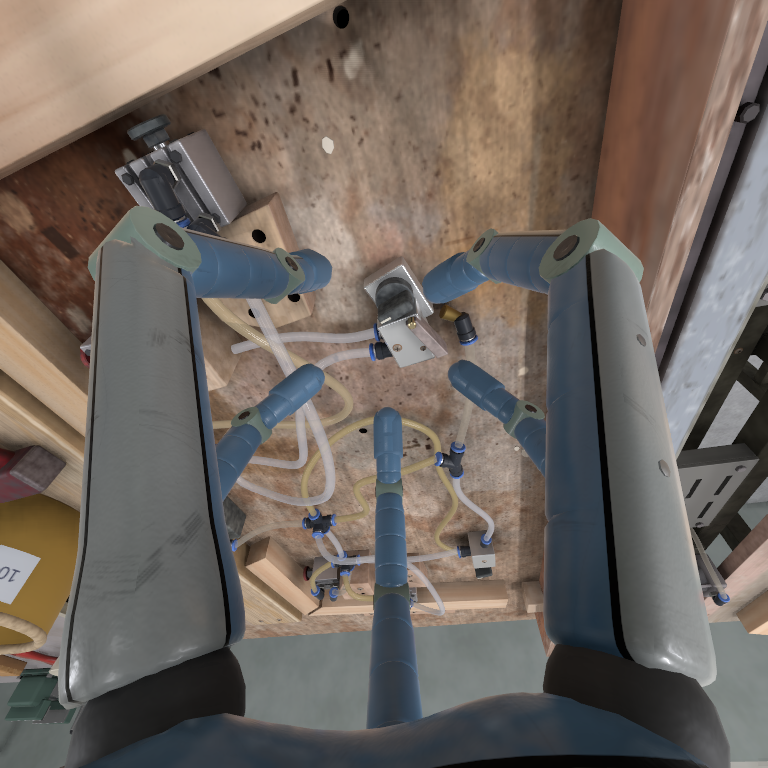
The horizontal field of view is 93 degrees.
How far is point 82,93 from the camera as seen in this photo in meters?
0.183

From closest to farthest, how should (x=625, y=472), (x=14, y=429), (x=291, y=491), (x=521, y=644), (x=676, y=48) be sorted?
(x=625, y=472)
(x=676, y=48)
(x=14, y=429)
(x=291, y=491)
(x=521, y=644)

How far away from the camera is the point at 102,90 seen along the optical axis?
182 mm

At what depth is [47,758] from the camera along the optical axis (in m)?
1.928

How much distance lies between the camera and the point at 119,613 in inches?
1.33

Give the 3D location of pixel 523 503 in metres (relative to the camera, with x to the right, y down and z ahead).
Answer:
(0.201, 0.172, 0.523)

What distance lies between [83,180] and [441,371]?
30.5 cm

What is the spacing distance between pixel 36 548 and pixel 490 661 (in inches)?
80.93

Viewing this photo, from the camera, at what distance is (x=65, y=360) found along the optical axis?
1.024 ft

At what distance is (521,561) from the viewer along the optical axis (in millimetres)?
661

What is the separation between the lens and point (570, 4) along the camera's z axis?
187 millimetres

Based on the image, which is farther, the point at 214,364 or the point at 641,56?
the point at 214,364

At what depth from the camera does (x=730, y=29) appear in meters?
0.130

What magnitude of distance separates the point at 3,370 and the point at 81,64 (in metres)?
0.260

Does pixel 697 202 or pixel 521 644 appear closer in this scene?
pixel 697 202

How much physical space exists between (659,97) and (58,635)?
1211 millimetres

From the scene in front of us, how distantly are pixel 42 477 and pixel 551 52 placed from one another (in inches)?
20.36

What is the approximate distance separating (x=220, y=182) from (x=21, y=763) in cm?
330.7

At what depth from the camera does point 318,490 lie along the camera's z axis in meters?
0.498

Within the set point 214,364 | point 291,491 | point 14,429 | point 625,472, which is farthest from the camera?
point 291,491

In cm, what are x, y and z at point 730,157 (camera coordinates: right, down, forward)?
(15.3, -10.0, 16.0)

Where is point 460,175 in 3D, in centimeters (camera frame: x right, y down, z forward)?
(5.0, -13.8, 24.0)

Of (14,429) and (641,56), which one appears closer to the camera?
(641,56)
